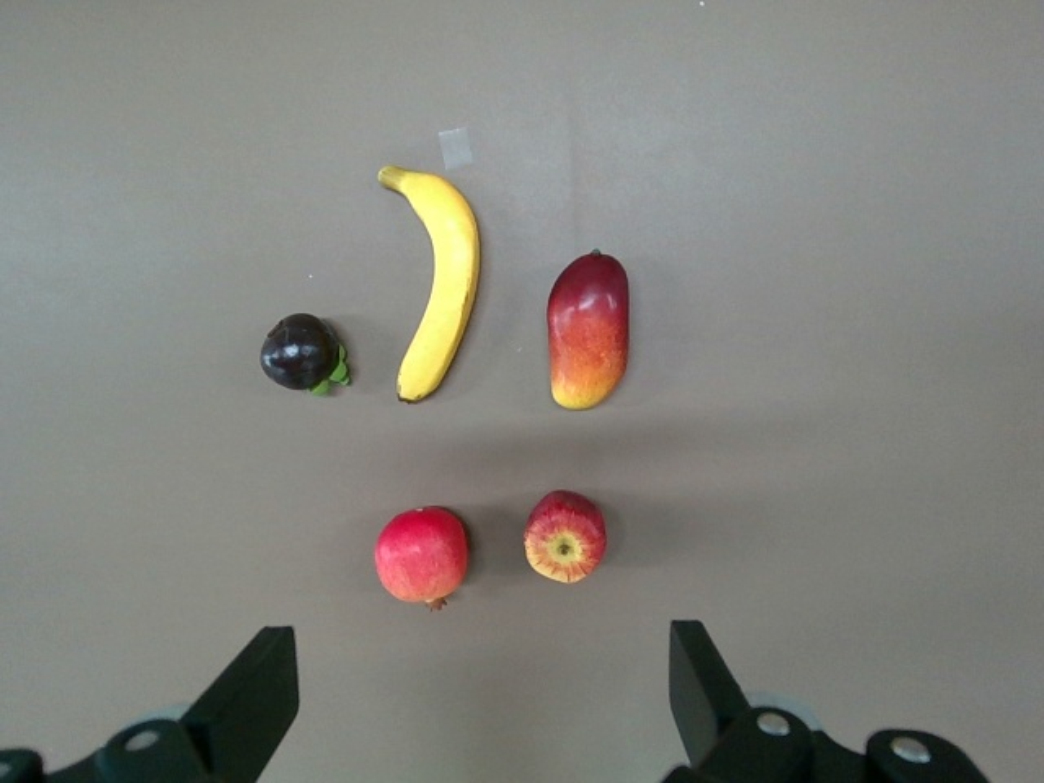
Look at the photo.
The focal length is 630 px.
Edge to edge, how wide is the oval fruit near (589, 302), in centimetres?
6.0
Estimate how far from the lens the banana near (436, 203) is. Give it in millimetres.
490
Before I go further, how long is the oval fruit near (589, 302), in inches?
4.5
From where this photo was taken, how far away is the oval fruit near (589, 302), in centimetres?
46.5
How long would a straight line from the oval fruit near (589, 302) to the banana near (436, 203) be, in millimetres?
144
